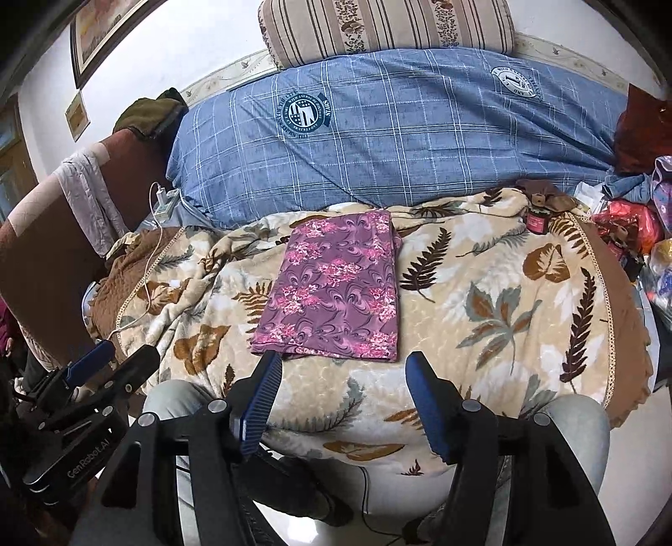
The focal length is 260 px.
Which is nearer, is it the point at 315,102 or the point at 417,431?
the point at 417,431

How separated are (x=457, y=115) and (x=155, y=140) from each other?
99.6 cm

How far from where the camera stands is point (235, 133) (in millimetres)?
596

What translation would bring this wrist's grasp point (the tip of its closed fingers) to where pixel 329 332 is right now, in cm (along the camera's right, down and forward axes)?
(-1.7, 2.7, 22.6)

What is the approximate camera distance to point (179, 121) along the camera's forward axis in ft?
2.28

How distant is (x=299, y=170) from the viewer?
0.62 metres

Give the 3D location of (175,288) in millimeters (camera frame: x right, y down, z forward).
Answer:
(-386, 3, 512)

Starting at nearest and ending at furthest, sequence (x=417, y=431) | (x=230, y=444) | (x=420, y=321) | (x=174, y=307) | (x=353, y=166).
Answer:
(x=230, y=444)
(x=417, y=431)
(x=420, y=321)
(x=174, y=307)
(x=353, y=166)

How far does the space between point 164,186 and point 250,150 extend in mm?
432

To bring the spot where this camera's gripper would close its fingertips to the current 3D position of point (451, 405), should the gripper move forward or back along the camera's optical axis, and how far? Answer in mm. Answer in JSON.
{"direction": "back", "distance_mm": 52}

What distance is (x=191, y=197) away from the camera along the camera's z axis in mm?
667

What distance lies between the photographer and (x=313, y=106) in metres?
0.54

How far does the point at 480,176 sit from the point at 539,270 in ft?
0.93

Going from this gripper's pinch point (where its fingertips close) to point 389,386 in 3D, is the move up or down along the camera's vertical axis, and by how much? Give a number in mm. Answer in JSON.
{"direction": "down", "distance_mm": 96}

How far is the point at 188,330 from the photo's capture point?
1.503ft

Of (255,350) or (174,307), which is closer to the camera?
(255,350)

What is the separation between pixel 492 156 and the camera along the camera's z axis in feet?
1.60

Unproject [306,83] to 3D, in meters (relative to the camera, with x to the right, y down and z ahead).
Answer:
(-0.089, -0.525, 0.511)

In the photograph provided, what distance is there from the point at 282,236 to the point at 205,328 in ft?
0.95

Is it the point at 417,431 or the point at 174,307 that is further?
the point at 174,307

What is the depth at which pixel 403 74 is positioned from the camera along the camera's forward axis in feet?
1.47

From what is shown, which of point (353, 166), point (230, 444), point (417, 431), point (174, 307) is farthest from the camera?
point (353, 166)

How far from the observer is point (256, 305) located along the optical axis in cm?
46.4

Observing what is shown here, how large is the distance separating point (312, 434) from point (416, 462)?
0.19 m

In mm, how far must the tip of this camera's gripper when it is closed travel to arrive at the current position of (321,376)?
242

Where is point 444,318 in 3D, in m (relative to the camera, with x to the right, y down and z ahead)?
(0.152, 0.046, 0.356)

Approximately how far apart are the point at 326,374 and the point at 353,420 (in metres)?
0.08
